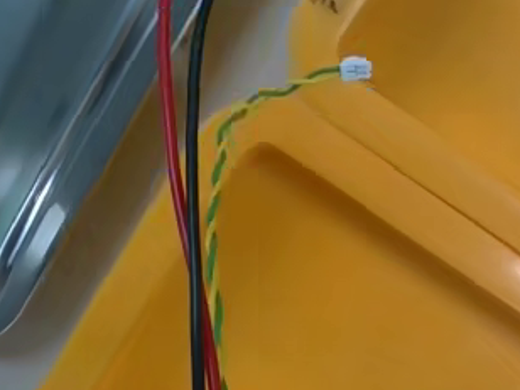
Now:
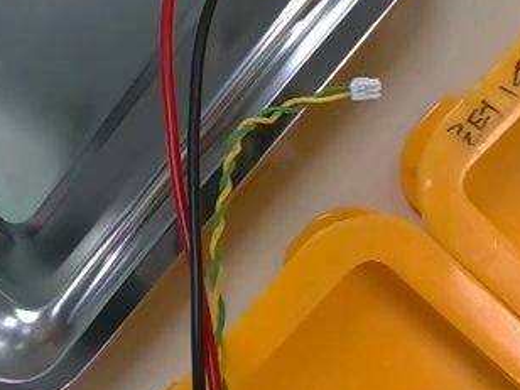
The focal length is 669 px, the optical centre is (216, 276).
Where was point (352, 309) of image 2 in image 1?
[281, 217]
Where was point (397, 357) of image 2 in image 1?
[334, 260]
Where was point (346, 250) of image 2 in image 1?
[234, 136]
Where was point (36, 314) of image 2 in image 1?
out of view
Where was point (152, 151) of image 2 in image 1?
[66, 87]
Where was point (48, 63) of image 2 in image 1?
out of view
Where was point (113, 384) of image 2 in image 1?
[66, 324]
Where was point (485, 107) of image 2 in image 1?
out of view
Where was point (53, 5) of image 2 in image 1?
out of view
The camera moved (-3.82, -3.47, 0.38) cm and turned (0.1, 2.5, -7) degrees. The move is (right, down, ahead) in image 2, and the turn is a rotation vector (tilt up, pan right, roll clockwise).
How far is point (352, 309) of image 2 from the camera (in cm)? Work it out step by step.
Match in image 1: (281, 217)
Lens distortion: small
Corrected for the turn = (281, 217) rotated by (-0.1, -2.5, 7) degrees = (258, 225)
Parallax in x = 258 − 352 = -94 px
Pixels from centre = 258 − 216 = 42 px
Depth = (focal length × move right − pixels from centre × move ahead) / parallax = (669 × (-3.82) − 42 × 0.38) / (-94) = (-2555.58 − 15.96) / (-94) = -2571.54 / (-94) = 27.4 cm
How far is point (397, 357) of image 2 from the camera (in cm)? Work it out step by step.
Match in image 1: (334, 260)
Lens distortion: small
Corrected for the turn = (334, 260) rotated by (-0.1, -2.5, 7) degrees = (305, 274)
Parallax in x = 305 − 397 = -92 px
Pixels from centre = 305 − 216 = 89 px
Depth = (focal length × move right − pixels from centre × move ahead) / parallax = (669 × (-3.82) − 89 × 0.38) / (-92) = (-2555.58 − 33.82) / (-92) = -2589.4 / (-92) = 28.1 cm
